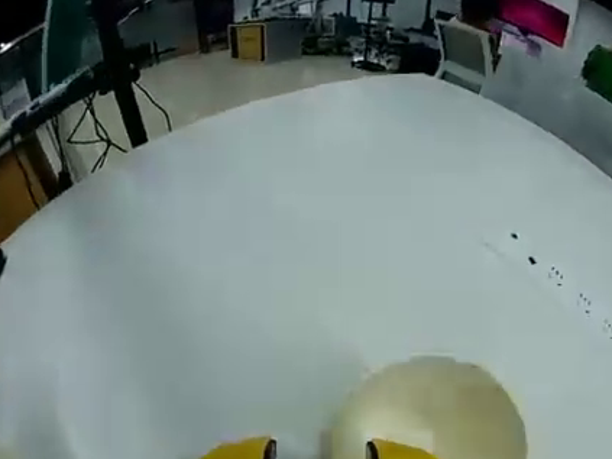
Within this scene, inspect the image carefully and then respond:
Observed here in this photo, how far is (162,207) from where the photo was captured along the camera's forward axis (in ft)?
0.991

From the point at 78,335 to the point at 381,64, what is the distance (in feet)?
13.958

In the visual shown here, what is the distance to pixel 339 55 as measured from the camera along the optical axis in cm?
433.1

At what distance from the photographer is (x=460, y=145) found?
1.384 feet

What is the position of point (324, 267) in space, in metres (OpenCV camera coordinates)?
(0.015, 0.029, 0.236)

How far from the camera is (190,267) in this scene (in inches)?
9.36

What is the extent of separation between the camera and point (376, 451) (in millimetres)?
79

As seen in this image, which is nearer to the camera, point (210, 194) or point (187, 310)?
point (187, 310)

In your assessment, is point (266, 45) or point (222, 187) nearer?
point (222, 187)

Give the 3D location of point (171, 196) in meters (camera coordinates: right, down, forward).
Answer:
(-0.150, -0.043, 0.317)

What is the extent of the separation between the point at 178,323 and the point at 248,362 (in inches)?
2.45

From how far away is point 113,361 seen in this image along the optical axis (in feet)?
0.569

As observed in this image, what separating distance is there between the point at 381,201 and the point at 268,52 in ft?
14.285

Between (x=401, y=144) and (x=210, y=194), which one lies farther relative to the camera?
(x=401, y=144)

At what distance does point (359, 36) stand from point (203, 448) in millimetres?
5060

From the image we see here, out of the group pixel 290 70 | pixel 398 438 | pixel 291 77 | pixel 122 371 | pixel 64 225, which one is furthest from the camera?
pixel 290 70

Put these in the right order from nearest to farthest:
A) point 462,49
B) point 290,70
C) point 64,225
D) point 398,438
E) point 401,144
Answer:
point 398,438 → point 64,225 → point 401,144 → point 462,49 → point 290,70

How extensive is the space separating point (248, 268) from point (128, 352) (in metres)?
0.115

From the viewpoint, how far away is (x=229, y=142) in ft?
1.338

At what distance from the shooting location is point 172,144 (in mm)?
425

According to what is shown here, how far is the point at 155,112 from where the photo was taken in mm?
2676

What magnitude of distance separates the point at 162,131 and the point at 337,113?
2238mm

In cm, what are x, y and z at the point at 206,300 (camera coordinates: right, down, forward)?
(-7.5, 5.1, 21.3)
